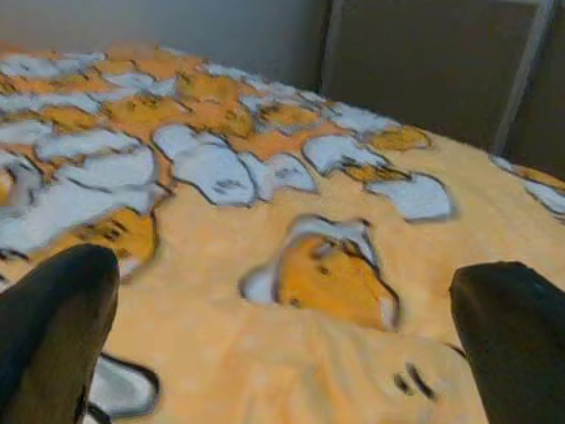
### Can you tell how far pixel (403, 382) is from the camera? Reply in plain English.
About 31.4 cm from the camera.

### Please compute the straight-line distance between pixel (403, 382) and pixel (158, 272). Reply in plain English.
The distance is about 21.1 cm.

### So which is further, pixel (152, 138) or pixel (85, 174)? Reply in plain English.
It's pixel (152, 138).

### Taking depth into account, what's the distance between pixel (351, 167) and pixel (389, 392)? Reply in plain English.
The distance is about 40.3 cm.

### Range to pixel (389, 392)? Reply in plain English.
Estimated at 30.7 cm.

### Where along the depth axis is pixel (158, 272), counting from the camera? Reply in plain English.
Roughly 42.4 cm.

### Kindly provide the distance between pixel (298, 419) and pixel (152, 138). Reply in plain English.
The distance is about 50.2 cm.

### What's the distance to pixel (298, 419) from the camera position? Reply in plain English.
Pixel (298, 419) sits about 28.3 cm away.

